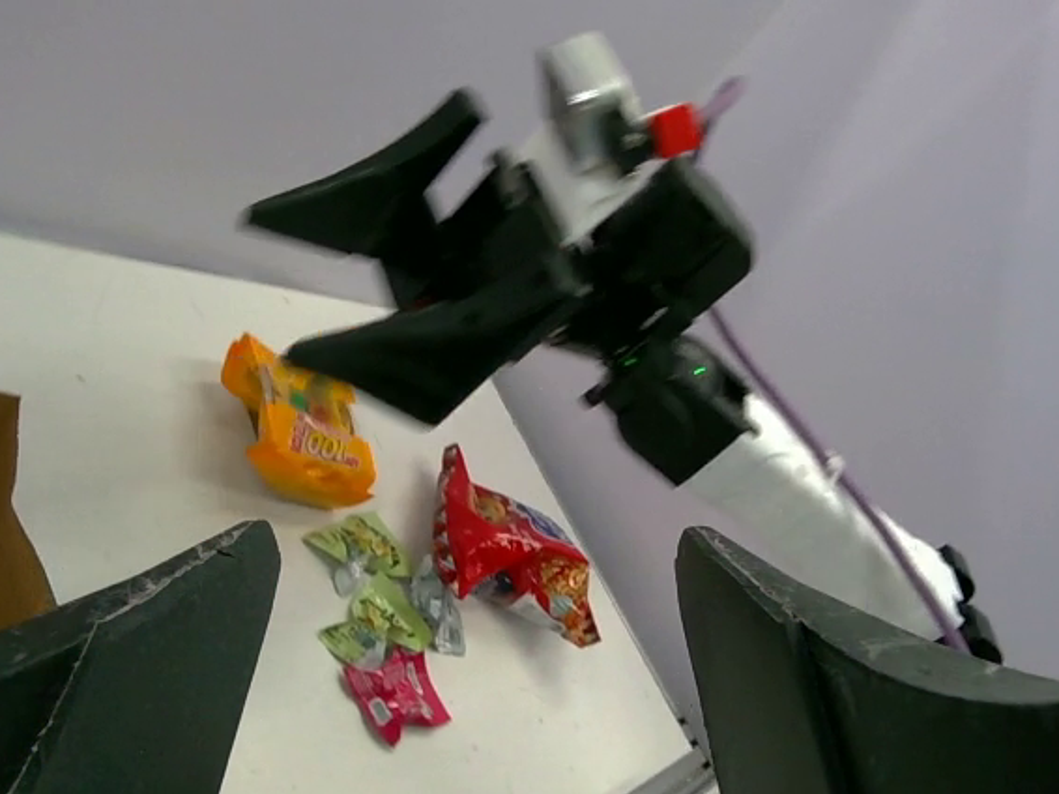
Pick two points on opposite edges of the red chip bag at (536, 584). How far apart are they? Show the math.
True size: about 22.2 cm
Edges: (438, 505), (599, 634)
Apparent size = sqrt((599 - 438)^2 + (634 - 505)^2) = 206 px
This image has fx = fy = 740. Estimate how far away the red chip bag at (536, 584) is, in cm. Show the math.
Distance from the camera = focal length * true size / apparent size = 740 * 22.2 / 206 = 79.7 cm
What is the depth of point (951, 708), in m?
0.058
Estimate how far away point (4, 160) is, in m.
0.634
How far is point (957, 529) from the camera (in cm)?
76.1
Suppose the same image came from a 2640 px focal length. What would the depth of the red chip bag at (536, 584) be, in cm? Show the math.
Distance from the camera = focal length * true size / apparent size = 2640 * 22.2 / 206 = 284.5 cm
